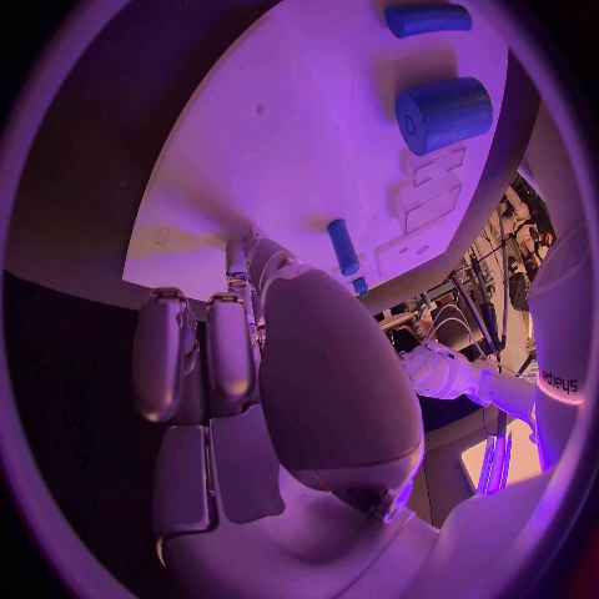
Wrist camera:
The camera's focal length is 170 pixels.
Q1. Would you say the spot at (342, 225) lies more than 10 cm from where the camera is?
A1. yes

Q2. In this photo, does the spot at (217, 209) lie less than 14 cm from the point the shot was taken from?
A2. yes

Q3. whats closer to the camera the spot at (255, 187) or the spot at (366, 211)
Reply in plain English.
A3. It's the spot at (255, 187).

